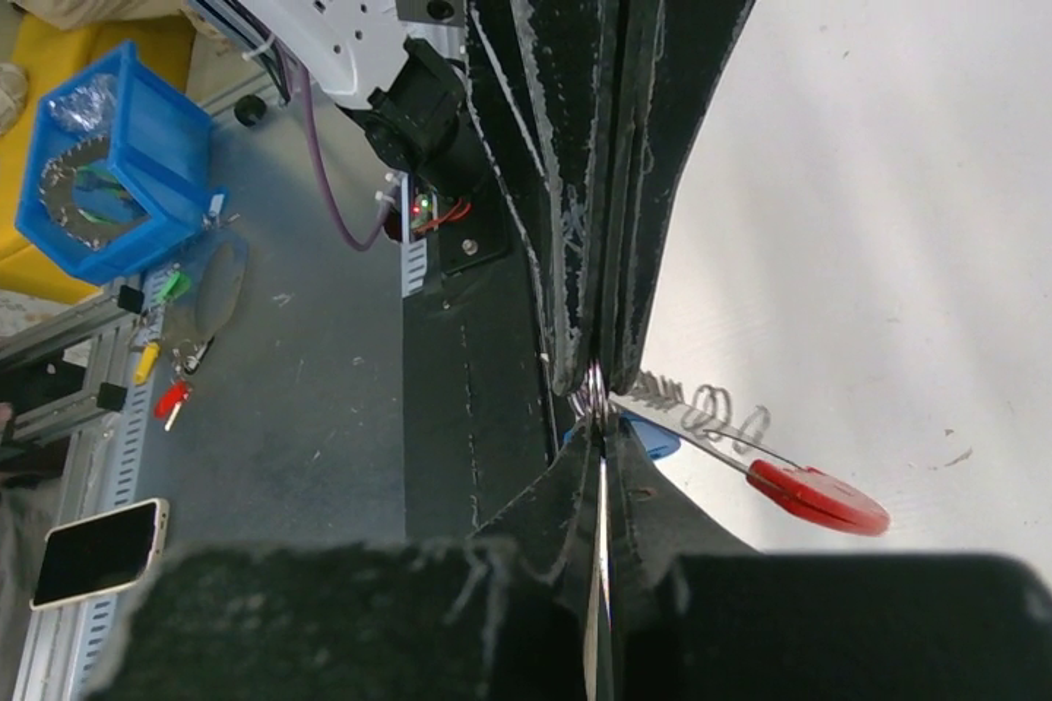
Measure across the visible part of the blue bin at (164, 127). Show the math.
Physical size ≈ 24.2 cm
Opposite edges: (40, 249), (185, 98)
Size in pixels = √((185 - 40)² + (249 - 98)²) = 209 px
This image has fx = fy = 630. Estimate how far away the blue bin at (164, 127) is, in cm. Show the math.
Depth = focal length × physical size / size in pixels = 630 × 24.2 / 209 = 72.9 cm
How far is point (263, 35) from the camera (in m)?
0.745
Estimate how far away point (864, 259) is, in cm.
42.7
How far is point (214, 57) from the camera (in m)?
2.417
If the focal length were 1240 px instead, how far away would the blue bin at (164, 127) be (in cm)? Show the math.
Depth = focal length × physical size / size in pixels = 1240 × 24.2 / 209 = 143.6 cm
